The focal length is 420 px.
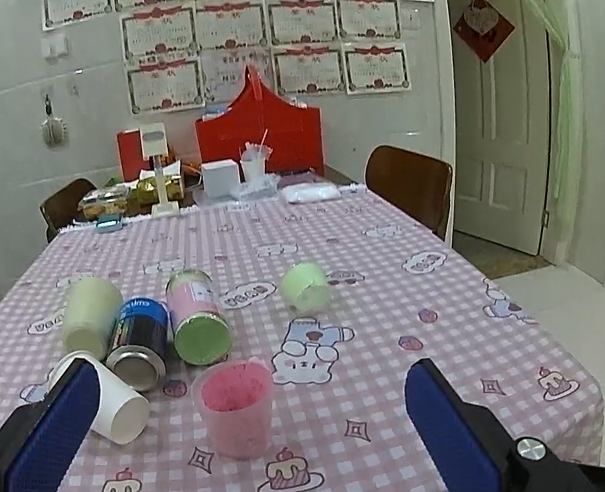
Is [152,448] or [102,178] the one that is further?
[102,178]

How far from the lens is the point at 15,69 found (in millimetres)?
1203

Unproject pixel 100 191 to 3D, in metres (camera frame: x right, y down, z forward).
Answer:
(-0.588, -0.164, 1.109)

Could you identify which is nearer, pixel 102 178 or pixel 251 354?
pixel 251 354

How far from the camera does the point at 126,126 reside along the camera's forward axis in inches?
55.17

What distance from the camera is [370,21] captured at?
1.47 metres

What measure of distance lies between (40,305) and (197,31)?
3.812 feet

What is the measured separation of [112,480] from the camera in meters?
0.30

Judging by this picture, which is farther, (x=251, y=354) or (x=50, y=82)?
(x=50, y=82)

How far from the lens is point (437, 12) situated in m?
1.51

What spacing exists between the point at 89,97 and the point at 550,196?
2403 millimetres

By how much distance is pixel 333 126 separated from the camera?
158.9 cm

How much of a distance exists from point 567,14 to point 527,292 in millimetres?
1500

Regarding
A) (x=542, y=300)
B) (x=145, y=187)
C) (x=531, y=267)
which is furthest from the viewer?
(x=531, y=267)

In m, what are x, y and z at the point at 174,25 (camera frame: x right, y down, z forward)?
(-0.446, -0.808, 1.315)

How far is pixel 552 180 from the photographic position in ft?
6.86

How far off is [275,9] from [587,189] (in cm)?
188.9

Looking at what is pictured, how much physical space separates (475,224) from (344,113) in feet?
4.85

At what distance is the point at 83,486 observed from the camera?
284 mm

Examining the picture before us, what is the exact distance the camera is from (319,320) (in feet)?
1.78

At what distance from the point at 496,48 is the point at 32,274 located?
8.282 ft

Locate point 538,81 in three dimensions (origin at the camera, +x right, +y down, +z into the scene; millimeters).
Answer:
(1369, -916, 1958)

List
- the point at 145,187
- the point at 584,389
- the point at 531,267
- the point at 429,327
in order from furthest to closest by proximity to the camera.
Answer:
the point at 531,267 > the point at 145,187 > the point at 429,327 > the point at 584,389
